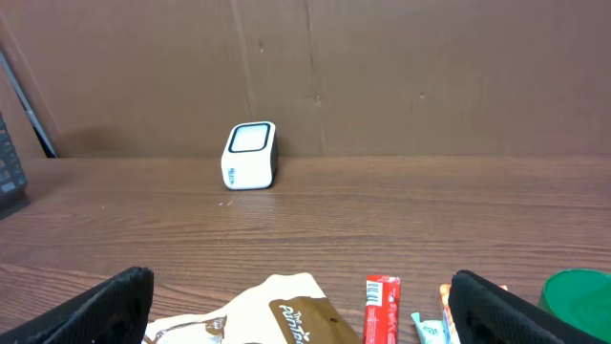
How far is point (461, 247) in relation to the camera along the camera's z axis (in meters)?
0.359

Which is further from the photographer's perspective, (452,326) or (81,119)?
(81,119)

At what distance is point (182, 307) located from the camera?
0.330 m

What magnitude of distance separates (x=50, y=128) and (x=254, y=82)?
26.22 inches

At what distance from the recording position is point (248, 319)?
0.908 ft

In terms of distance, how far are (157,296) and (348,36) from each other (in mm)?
489

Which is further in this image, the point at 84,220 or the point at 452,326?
the point at 84,220

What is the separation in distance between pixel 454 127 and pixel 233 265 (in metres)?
0.446

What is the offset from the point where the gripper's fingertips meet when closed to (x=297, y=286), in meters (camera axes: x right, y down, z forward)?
(-0.005, 0.085, 0.228)

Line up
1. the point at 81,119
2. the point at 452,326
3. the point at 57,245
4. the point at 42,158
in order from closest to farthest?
1. the point at 452,326
2. the point at 57,245
3. the point at 81,119
4. the point at 42,158

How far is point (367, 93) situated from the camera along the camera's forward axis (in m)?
0.574

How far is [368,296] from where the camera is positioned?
302 millimetres

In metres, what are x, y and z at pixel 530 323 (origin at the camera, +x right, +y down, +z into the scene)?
(0.046, 0.031, 0.063)

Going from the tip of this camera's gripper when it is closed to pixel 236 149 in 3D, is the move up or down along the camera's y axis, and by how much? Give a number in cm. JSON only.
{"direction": "up", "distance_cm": 7.3}

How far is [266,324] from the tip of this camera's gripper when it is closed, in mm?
199

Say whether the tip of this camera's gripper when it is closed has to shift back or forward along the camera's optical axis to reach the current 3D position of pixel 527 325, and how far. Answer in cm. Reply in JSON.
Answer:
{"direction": "back", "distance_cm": 3.2}

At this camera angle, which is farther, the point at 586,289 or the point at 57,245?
the point at 57,245

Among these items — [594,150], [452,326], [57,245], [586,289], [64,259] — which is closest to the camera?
[586,289]

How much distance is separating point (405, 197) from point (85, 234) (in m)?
0.504

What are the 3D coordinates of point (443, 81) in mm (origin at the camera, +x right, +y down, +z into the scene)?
(242, -153, 531)

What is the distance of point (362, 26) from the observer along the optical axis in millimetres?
527

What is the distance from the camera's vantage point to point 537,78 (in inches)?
19.34

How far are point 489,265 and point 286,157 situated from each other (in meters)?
0.437

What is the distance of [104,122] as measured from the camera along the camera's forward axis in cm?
79.8

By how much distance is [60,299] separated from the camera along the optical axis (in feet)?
1.189

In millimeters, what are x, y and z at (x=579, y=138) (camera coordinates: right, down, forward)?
(463, -55, 512)

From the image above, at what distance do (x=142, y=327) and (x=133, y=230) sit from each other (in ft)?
1.469
